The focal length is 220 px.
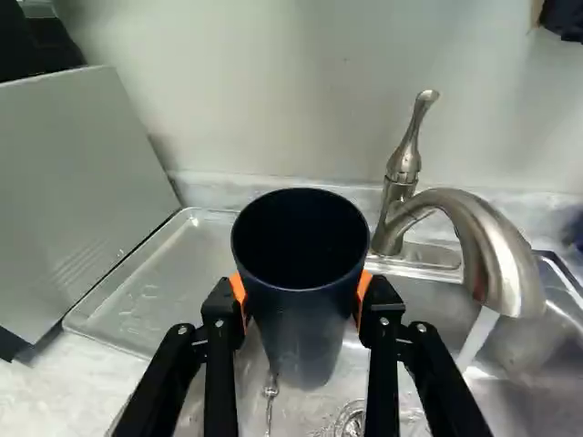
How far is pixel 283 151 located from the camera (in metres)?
0.460

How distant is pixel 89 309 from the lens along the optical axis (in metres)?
0.355

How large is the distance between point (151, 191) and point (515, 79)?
660 mm

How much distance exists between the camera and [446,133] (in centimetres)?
37.2

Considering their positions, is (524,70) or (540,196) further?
(540,196)

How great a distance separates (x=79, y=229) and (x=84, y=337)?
0.167 meters

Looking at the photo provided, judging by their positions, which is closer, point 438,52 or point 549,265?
point 438,52

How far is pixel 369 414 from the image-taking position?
8.2 centimetres

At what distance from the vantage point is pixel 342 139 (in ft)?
1.370

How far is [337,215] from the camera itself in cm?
13.5

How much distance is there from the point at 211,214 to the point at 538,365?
68.5cm

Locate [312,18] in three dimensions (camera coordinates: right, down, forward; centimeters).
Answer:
(2.0, -31.1, 31.7)

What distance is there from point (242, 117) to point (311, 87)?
149 millimetres

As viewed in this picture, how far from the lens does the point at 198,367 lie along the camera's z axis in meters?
0.118

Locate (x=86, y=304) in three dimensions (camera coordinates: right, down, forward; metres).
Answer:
(-0.351, 0.126, 0.353)

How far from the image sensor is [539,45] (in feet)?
0.904

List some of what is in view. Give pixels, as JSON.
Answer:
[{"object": "cup", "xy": [305, 332]}]

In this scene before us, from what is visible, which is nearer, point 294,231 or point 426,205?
point 294,231
